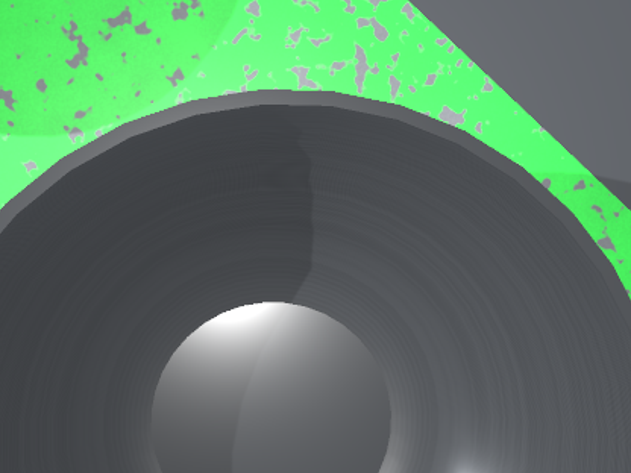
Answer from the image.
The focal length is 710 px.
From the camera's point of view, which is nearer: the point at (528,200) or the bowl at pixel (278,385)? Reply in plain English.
The point at (528,200), I think.
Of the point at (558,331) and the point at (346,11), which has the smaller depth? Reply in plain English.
It's the point at (558,331).
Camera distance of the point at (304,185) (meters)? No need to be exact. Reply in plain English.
The camera is 0.17 meters from the point at (304,185).
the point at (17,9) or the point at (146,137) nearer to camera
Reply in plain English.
I'd say the point at (146,137).
